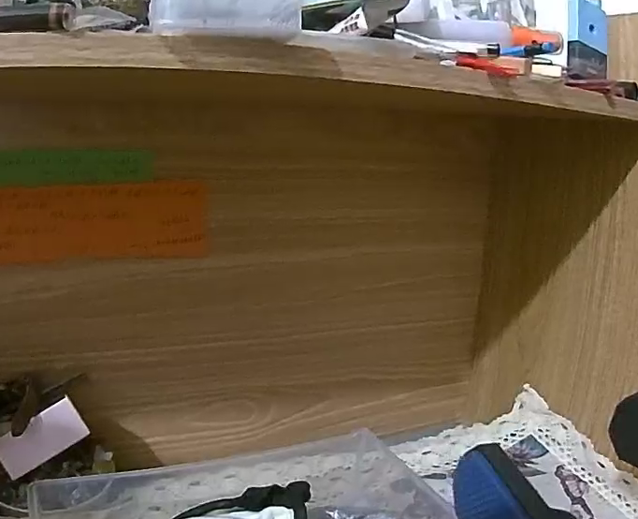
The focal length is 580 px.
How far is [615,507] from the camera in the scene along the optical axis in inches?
17.21

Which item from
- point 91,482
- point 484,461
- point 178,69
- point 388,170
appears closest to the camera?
point 484,461

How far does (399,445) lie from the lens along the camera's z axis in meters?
0.57

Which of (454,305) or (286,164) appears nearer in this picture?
(286,164)

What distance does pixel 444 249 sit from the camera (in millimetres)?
599

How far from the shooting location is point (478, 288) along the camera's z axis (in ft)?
2.07

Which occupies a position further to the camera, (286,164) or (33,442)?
(286,164)

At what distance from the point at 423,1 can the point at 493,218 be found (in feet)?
1.06

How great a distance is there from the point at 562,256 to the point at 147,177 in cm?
38.7

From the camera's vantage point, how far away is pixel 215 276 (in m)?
0.49

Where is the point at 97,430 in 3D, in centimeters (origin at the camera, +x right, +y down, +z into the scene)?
(-19.1, 15.1, 46.2)

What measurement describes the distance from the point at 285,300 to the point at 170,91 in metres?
0.24

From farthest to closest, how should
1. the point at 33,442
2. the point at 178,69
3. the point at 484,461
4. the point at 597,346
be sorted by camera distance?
the point at 597,346 → the point at 33,442 → the point at 178,69 → the point at 484,461

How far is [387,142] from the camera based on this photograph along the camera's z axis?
0.54 m

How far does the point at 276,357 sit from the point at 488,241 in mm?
267

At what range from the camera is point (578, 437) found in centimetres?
49.6

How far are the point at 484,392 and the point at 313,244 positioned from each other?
10.65 inches

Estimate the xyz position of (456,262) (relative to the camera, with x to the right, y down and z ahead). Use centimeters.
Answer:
(15.0, 0.3, 61.1)

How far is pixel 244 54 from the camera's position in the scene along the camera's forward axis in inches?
9.57

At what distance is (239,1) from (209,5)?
13 millimetres

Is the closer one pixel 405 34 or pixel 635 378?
pixel 405 34

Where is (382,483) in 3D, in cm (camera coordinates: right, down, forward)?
(5.2, 16.7, 41.0)

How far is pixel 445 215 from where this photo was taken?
0.59 meters
